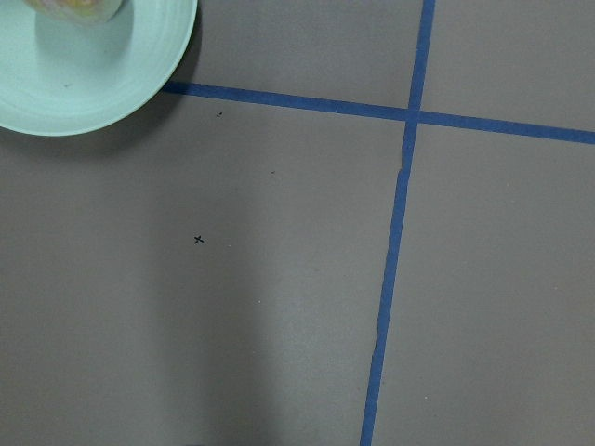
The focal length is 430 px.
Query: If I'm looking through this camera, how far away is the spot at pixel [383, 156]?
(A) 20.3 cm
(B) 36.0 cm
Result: (B)
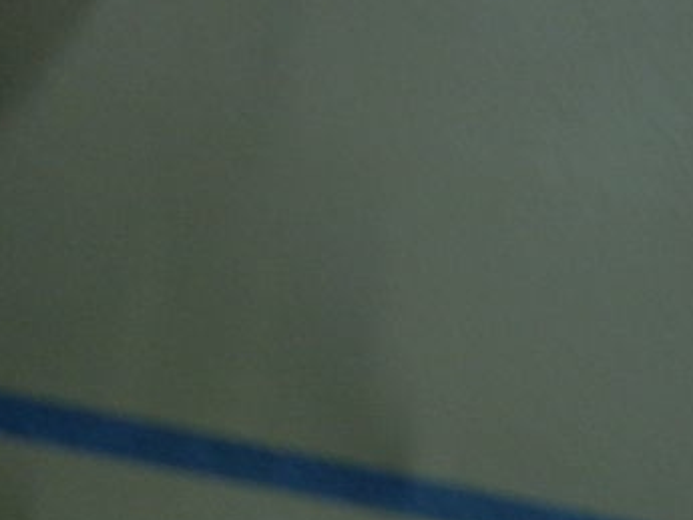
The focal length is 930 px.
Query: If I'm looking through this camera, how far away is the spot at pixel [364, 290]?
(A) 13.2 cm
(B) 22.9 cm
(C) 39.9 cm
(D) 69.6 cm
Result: (B)
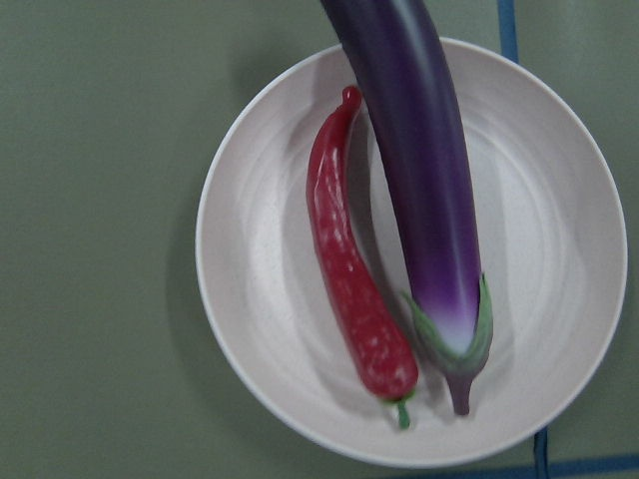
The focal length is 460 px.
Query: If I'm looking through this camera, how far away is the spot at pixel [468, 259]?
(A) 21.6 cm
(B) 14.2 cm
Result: (A)
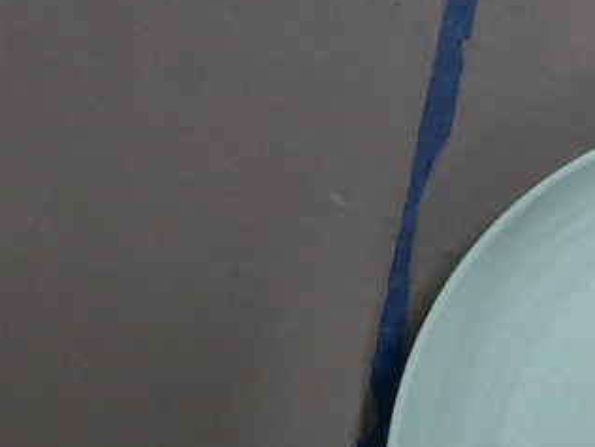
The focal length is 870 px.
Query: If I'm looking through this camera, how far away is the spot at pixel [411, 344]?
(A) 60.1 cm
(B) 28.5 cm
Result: (B)
